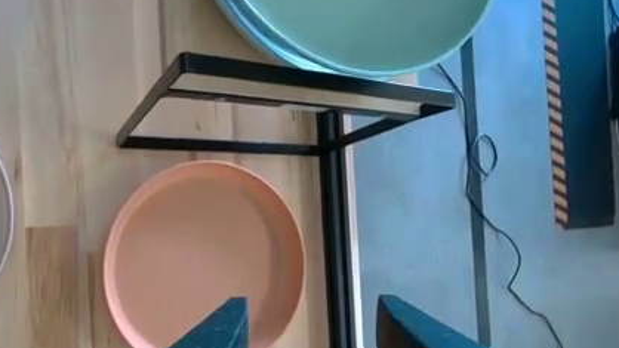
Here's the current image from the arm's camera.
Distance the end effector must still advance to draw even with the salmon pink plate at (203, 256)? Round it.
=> ~31 centimeters
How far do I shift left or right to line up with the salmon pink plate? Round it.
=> Left: 7 centimeters
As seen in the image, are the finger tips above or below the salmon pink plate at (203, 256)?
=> Below
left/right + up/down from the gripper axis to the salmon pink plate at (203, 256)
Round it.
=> Left: 7 centimeters, then down: 12 centimeters
